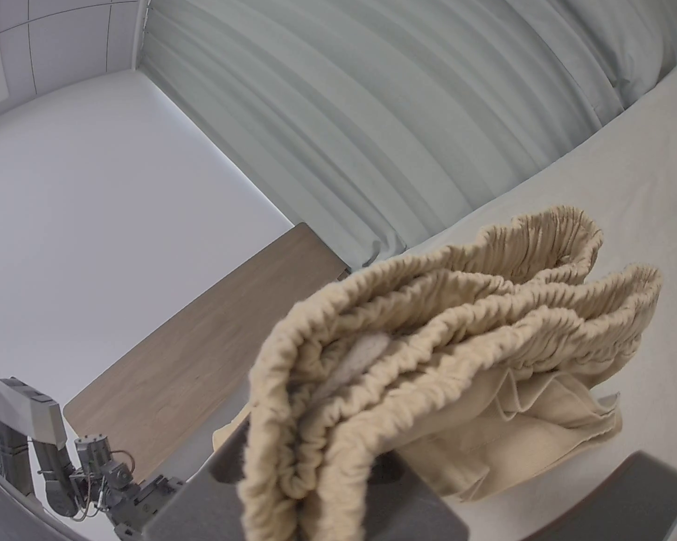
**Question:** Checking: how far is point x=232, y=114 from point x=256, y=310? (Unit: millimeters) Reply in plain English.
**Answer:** From point x=232, y=114 to point x=256, y=310 it is 1136 mm.

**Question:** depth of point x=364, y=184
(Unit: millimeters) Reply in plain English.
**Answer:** Point x=364, y=184 sits 1132 mm from the camera.

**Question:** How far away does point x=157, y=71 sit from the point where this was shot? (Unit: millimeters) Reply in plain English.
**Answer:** The range from the camera to point x=157, y=71 is 1174 mm.

